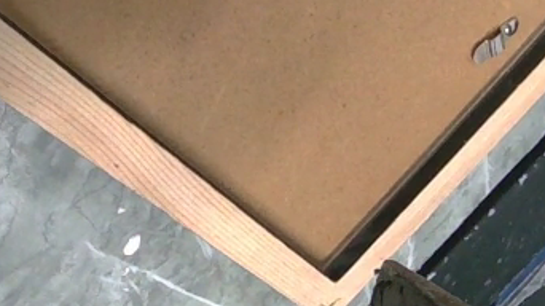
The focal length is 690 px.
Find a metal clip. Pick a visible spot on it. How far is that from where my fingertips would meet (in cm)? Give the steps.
Where the fingertips would meet: at (178, 270), depth ~ 14.9 cm
Metal clip: at (488, 50), depth ~ 24.6 cm
Forward = object depth - fingertip depth = 24.6 - 14.9 = 9.7 cm
Right of the fingertips ~ 10.7 cm
Down from the fingertips ~ -6.7 cm
Straight-line distance = sqrt(forward**2 + right**2 + down**2) = sqrt(9.7**2 + 10.7**2 + (-6.7)**2) = 15.9 cm
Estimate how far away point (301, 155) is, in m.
0.232
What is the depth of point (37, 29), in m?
0.172
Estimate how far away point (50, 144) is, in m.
0.200
